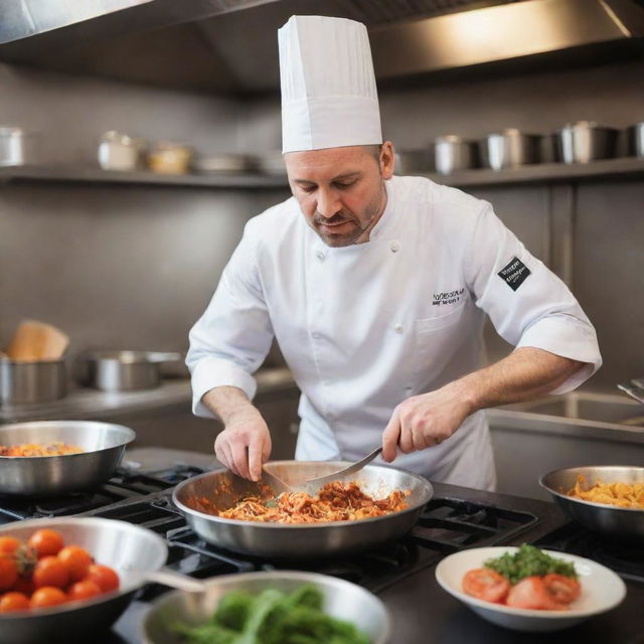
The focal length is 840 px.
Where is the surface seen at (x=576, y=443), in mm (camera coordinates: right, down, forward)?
(936, 447, 3090)

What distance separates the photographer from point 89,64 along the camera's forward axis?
3.77 m

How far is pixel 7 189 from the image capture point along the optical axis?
3576 millimetres

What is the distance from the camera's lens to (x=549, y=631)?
1.12 metres

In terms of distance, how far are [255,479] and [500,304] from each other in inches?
29.7

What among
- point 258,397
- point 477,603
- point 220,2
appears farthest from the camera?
point 258,397

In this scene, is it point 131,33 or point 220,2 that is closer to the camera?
point 220,2

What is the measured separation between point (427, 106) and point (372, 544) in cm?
306

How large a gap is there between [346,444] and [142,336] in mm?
2113

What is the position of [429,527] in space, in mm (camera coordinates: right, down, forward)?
(204, 392, 1597)

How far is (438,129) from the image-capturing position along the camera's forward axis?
4.00 m

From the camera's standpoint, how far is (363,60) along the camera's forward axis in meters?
2.02

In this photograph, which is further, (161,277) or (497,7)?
(161,277)

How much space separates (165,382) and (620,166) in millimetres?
2213

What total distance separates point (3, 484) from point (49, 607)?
756 mm

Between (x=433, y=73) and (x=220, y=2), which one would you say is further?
(x=433, y=73)

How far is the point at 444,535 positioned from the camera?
5.08 feet

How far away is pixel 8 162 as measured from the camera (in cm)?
336

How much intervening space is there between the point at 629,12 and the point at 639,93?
43cm

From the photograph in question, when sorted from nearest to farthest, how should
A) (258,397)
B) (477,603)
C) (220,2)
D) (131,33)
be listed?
(477,603), (220,2), (131,33), (258,397)

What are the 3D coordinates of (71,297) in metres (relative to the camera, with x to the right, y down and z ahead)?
(-1.14, -0.11, 3.82)

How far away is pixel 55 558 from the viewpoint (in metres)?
1.12

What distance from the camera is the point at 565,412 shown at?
362 centimetres
